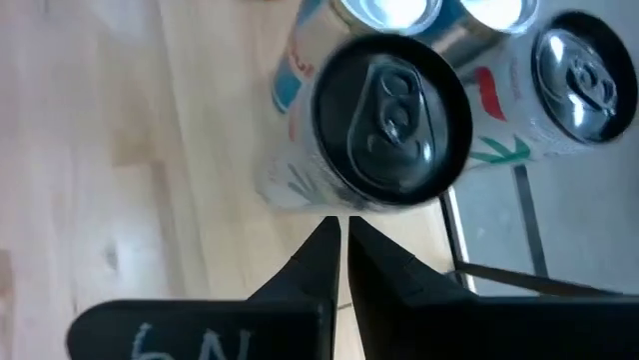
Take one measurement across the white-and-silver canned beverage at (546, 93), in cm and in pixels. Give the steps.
Actual span ~ 5.0 cm
Endpoints: (536, 27), (557, 155)
Span in the image = sqrt((557 - 536)**2 + (155 - 27)**2) = 130 px
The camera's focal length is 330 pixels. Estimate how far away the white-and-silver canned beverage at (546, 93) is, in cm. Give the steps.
Distance from the camera = focal length * actual span / span in the image = 330 * 5.0 / 130 = 12.7 cm
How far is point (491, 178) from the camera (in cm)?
139.4
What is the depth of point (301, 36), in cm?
15.9
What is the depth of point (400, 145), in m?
0.105
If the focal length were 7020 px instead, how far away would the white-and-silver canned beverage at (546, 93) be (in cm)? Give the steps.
Distance from the camera = focal length * actual span / span in the image = 7020 * 5.0 / 130 = 270.0 cm
